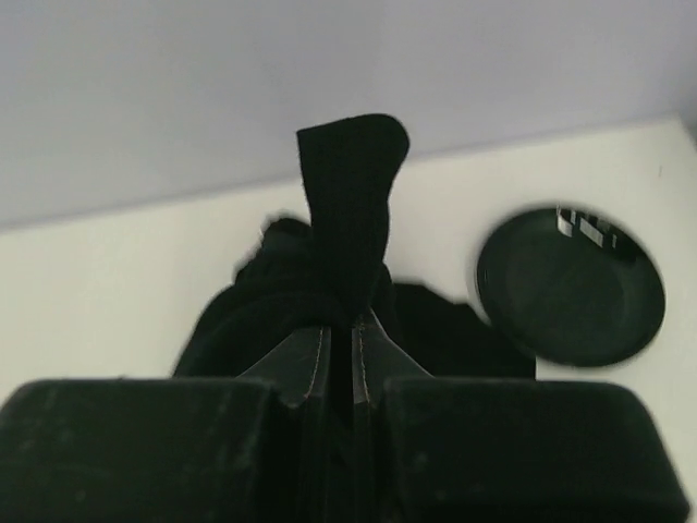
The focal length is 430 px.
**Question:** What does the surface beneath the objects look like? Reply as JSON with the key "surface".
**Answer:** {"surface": "plain white tabletop"}

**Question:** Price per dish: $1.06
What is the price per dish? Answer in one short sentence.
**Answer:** The price per dish is $1.06.

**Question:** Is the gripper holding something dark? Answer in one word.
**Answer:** Yes

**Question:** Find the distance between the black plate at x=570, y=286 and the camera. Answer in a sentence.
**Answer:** The z-distance from the camera to the black plate at x=570, y=286 is 35.5cm.

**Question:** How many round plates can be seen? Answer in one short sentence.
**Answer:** There is one round plate.

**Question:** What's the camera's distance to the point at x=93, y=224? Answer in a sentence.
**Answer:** The camera's distance to the point at x=93, y=224 comes out to 43.4cm.

